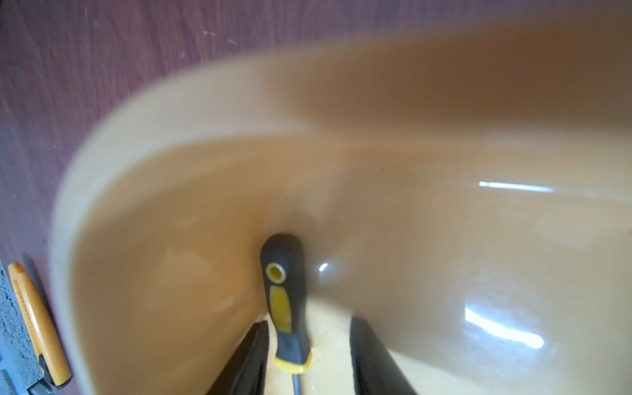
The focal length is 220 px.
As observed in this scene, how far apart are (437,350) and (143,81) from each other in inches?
6.82

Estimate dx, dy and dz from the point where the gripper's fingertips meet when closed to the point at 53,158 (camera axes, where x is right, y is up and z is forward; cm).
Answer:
(-18.5, 8.0, 6.2)

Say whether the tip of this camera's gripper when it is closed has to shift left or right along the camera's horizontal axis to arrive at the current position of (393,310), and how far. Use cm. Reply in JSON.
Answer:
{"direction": "right", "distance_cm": 3.2}

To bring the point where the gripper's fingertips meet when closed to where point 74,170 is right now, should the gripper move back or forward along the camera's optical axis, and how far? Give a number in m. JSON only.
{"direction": "forward", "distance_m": 0.054}

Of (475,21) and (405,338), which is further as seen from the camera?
(405,338)

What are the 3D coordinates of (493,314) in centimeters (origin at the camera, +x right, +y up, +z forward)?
(6.2, -3.5, 7.4)

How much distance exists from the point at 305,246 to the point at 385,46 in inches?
2.82

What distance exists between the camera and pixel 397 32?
67 millimetres

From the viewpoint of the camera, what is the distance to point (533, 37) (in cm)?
5.7

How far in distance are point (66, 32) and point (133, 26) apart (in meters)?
0.05

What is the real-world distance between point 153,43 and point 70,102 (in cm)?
8.3

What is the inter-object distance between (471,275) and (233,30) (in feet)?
0.39

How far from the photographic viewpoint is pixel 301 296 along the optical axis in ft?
0.31

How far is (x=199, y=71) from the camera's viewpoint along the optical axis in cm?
9.6

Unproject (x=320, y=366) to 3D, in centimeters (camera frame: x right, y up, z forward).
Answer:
(0.4, -7.5, 10.8)

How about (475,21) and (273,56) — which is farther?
(273,56)

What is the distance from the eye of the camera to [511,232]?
0.220 ft

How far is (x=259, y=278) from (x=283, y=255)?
26 mm

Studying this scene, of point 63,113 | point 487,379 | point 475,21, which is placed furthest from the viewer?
point 63,113

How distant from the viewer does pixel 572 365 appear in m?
0.07

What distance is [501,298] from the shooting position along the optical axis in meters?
0.07

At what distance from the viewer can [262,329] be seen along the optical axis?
8.6cm

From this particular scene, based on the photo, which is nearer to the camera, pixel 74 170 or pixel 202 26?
pixel 202 26

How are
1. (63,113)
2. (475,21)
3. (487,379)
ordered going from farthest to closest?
(63,113) > (487,379) > (475,21)

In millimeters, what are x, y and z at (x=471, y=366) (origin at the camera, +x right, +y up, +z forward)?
(60, -57, 82)

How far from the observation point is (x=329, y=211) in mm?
85

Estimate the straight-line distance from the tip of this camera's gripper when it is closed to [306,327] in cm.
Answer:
0.8
